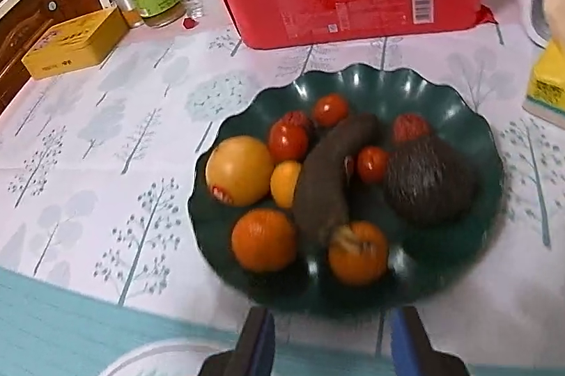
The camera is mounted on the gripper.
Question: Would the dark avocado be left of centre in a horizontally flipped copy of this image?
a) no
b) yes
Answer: b

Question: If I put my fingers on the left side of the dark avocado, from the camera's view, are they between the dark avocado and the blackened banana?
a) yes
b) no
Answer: a

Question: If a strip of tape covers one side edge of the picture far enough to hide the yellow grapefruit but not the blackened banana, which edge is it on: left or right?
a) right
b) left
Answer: b

